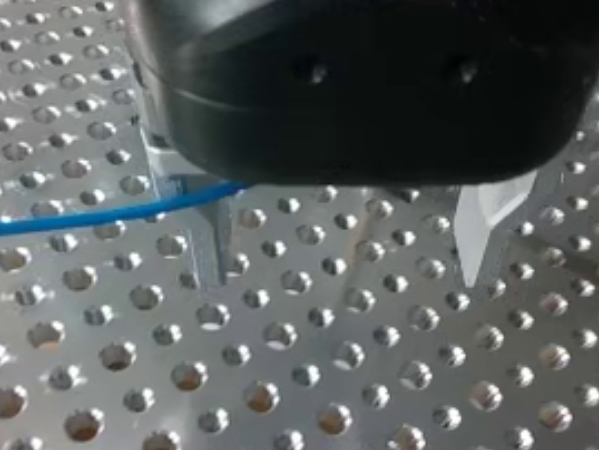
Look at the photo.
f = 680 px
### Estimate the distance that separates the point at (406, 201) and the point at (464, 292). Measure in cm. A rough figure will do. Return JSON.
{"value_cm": 4}

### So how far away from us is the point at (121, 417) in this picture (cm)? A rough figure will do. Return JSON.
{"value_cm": 17}

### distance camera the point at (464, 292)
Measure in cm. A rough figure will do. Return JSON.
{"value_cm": 21}

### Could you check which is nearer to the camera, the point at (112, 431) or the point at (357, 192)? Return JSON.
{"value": "point at (112, 431)"}

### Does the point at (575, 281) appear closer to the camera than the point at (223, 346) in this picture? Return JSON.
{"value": false}

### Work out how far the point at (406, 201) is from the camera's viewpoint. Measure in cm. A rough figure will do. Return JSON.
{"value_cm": 24}

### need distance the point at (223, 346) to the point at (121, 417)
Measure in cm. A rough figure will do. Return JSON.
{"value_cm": 3}

